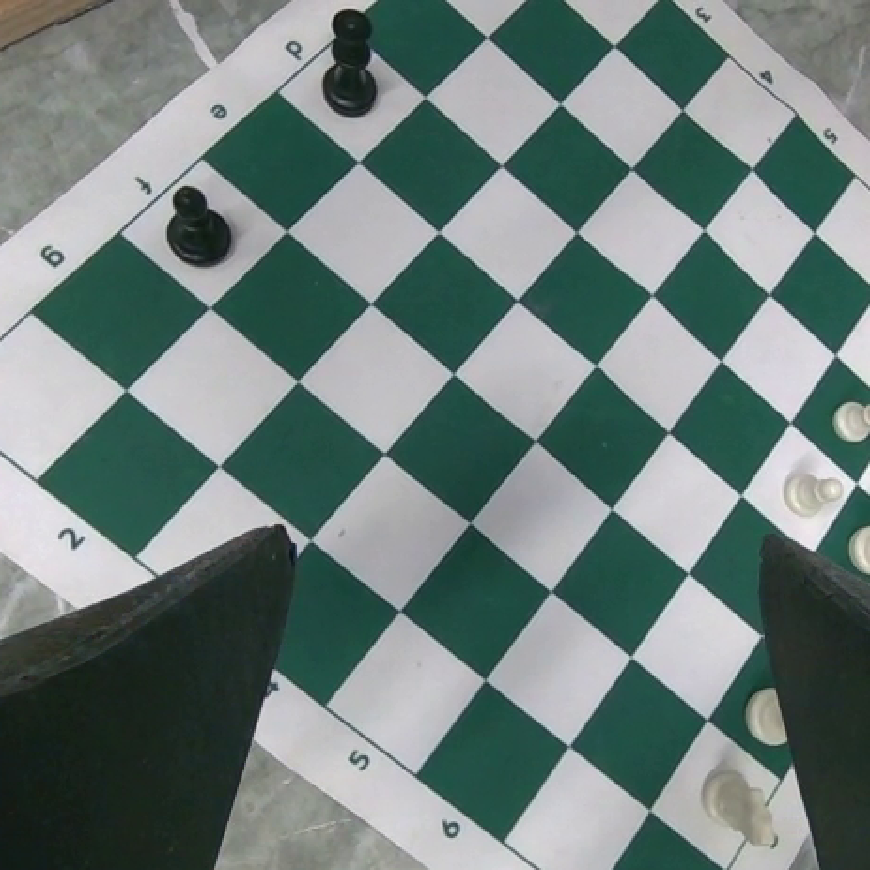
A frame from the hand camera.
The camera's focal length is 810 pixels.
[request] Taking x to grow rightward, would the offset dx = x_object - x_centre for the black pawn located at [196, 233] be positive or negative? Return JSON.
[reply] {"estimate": "negative"}
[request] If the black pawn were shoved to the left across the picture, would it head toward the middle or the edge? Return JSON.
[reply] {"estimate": "the edge"}
